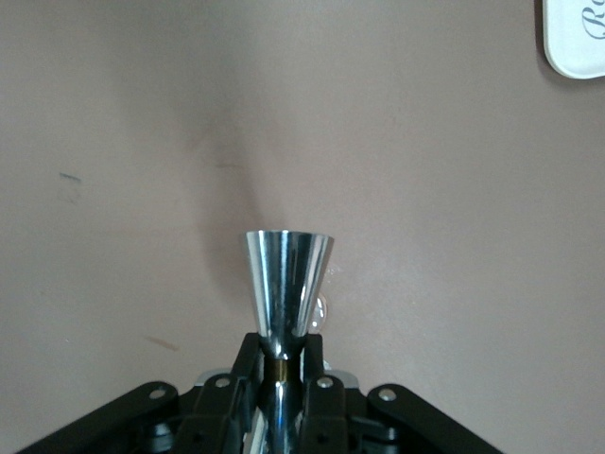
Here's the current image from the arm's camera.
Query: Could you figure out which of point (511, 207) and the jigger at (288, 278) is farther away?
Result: Point (511, 207).
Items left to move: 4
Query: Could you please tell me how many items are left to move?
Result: 4 items
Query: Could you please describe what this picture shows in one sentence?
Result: A black two-fingered gripper holds a shiny metal jigger over a plain beige surface, with the corner of a white object with dark script lettering at the top right.
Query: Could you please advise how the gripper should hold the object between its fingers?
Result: Grip it firmly around its narrow waist and keep it upright so that it doesn't slip or tip.
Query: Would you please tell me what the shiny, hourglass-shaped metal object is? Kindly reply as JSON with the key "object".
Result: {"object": "jigger"}
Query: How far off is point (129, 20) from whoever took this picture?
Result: About 30.1 cm.
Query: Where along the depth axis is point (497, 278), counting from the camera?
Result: About 34.8 cm.
